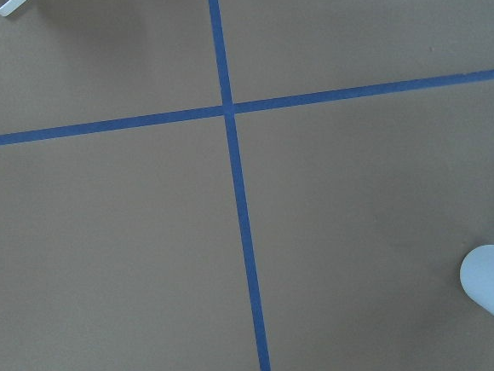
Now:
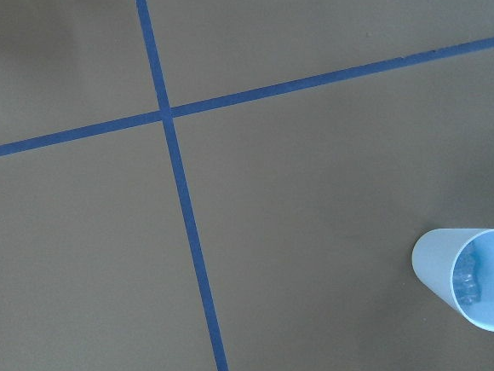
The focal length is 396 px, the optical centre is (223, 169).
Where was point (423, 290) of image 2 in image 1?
[468, 304]
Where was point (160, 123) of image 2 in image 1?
[222, 117]
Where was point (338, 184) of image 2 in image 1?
[392, 192]
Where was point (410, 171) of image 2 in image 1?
[463, 184]
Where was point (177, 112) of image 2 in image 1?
[239, 108]
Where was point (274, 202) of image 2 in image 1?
[327, 204]
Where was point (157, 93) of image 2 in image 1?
[221, 88]
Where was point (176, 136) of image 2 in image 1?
[237, 131]
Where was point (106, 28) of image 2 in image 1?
[178, 22]
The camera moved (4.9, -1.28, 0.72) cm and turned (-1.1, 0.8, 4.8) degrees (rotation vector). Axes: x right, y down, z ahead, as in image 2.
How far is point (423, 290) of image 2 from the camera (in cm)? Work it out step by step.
Same point in image 1: (468, 304)
Lens distortion: small
Corrected for the turn = (468, 304) rotated by (1.1, -0.8, -4.8) degrees = (469, 274)
Disparity in x = 469 − 423 = 46 px
Pixels from centre = 469 − 223 = 246 px
Depth = (focal length × move right − pixels from centre × move ahead) / disparity = (396 × 4.9 − 246 × 0.72) / 46 = (1940.4 − 177.12) / 46 = 1763.28 / 46 = 38.3 cm
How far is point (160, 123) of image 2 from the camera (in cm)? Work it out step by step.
Same point in image 1: (222, 117)
Lens distortion: small
Corrected for the turn = (222, 117) rotated by (1.1, -0.8, -4.8) degrees = (212, 110)
Disparity in x = 212 − 160 = 52 px
Pixels from centre = 212 − 223 = -11 px
Depth = (focal length × move right − pixels from centre × move ahead) / disparity = (396 × 4.9 − (-11) × 0.72) / 52 = (1940.4 − (-7.92)) / 52 = 1948.32 / 52 = 37.5 cm
